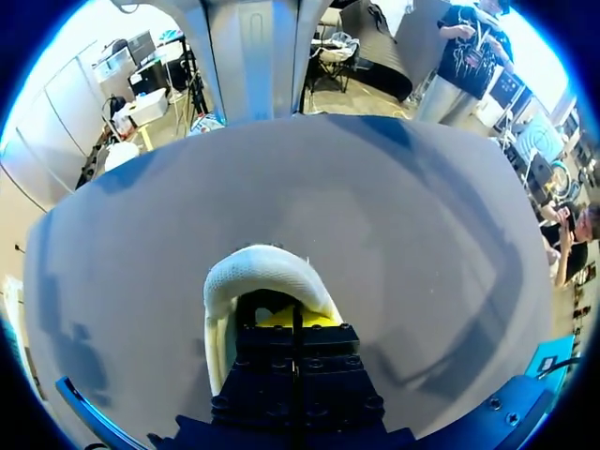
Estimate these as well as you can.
Prompt: What is the depth value of the spot at (336, 78)?
Response: about 1.771 m

Prompt: which one is more distant the spot at (440, 269) or the spot at (373, 358)
Response: the spot at (440, 269)

Prompt: The spot at (372, 247) and the spot at (336, 78): distance?
Response: about 2.391 m

Prompt: between the spot at (412, 339) and the spot at (454, 263) which is further from camera
Response: the spot at (454, 263)

Prompt: Tell me the distance from the viewpoint to the spot at (372, 247).
Response: about 0.199 m

Prompt: What is the distance between the spot at (326, 384) and the spot at (412, 339), measured point to point?
Response: about 0.163 m

Prompt: depth of the spot at (326, 384)
Response: about 0.055 m

